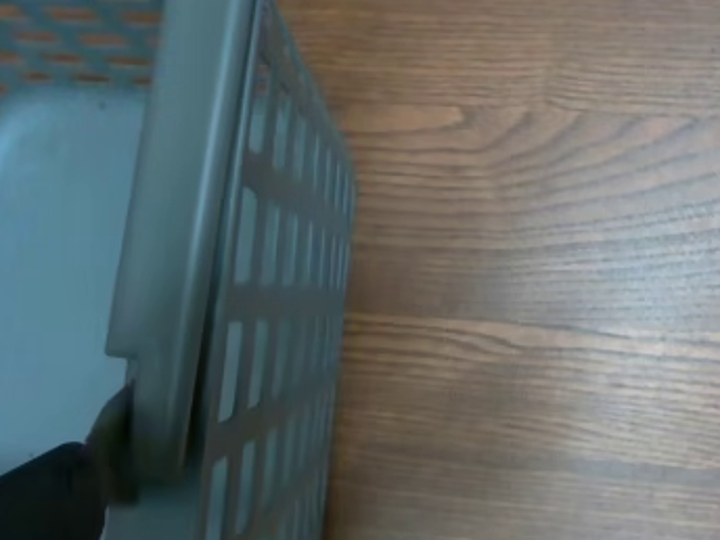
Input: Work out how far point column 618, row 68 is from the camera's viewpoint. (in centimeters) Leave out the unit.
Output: 36.9
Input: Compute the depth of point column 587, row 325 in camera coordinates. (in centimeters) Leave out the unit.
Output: 36.5
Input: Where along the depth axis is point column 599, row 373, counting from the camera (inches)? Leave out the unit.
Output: 14.3
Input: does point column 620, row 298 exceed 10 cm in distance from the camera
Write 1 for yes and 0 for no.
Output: 1
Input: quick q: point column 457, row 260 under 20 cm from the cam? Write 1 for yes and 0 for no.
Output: 0
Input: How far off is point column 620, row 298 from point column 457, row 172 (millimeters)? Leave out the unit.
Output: 116
